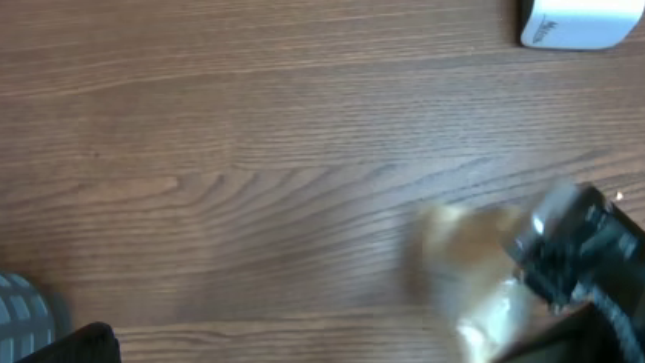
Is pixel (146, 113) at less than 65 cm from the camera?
yes
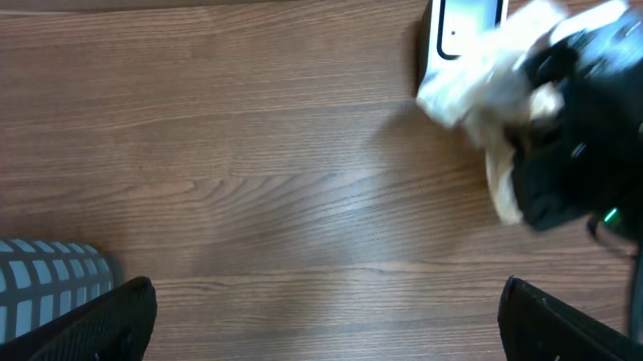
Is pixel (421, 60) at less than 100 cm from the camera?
yes
